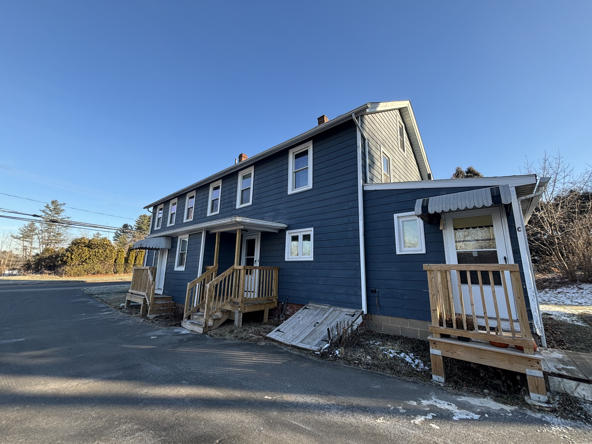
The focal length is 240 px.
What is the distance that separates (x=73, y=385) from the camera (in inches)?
139

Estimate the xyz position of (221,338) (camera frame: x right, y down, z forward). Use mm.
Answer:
(-1852, 2909, 6078)

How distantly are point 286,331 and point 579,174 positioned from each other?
19239mm

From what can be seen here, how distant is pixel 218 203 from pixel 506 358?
1074cm

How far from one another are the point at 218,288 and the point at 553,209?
17.9 meters

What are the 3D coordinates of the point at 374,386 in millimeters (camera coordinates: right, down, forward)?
(1136, 2370, 3510)

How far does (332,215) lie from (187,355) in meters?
4.83

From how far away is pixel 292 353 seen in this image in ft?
16.4

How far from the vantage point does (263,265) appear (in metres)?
8.62

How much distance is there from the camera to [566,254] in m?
12.2

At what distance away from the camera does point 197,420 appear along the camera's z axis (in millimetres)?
2629

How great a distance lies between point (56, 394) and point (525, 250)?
25.3ft

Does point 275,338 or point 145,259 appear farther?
point 145,259

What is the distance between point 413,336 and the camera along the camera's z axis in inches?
212

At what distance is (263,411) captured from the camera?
2.85 metres

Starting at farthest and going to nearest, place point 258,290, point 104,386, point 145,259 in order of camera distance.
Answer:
1. point 145,259
2. point 258,290
3. point 104,386

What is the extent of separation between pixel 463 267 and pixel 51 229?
5168cm

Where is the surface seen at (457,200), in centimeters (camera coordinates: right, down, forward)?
(301, -40, 454)

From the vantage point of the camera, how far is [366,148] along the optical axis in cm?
701

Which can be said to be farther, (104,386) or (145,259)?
(145,259)

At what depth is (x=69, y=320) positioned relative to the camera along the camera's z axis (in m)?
8.13

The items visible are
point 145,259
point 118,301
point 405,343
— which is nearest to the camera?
point 405,343

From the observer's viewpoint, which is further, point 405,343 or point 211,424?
point 405,343
